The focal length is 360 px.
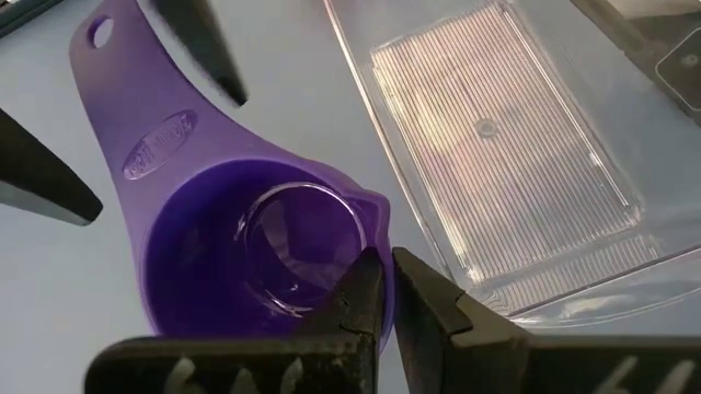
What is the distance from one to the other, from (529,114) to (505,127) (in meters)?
0.020

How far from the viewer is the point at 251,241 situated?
0.422 ft

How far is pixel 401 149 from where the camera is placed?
0.266 m

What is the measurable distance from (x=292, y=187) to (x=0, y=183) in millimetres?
80

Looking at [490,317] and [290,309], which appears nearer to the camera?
[490,317]

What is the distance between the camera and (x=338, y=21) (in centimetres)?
30.4

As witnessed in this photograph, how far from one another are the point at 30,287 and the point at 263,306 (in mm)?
291

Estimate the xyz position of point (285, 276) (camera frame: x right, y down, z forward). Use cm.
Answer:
(-2.5, 2.8, 12.9)

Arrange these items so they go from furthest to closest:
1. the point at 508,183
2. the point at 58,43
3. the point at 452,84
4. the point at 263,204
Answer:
the point at 58,43 > the point at 452,84 > the point at 508,183 > the point at 263,204

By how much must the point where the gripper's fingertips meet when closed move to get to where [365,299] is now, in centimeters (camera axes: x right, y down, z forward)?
(-0.8, 0.1, -3.9)

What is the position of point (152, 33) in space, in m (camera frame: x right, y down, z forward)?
(-0.058, -0.048, 0.102)

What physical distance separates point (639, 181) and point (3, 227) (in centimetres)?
50.6

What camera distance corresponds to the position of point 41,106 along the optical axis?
0.339m

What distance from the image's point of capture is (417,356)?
2.92 inches

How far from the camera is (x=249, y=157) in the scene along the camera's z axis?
0.305ft

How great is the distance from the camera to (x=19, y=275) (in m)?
0.297

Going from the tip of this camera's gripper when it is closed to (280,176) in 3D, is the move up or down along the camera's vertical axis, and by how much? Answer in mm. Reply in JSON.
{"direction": "up", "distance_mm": 26}

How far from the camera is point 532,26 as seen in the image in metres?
0.271

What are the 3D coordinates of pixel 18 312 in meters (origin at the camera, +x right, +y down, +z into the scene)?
(-0.275, 0.092, 0.288)

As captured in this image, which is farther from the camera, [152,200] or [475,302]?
[152,200]

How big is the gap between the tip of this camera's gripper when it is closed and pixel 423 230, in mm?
144

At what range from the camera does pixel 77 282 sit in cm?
28.5

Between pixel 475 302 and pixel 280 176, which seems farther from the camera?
pixel 280 176

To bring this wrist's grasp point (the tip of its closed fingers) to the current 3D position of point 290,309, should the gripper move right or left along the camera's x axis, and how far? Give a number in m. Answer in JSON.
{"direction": "left", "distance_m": 0.033}

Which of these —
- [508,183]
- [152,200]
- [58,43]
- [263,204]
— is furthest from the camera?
[58,43]

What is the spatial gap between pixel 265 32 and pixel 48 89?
22.6 cm

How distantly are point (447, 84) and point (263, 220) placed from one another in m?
0.202
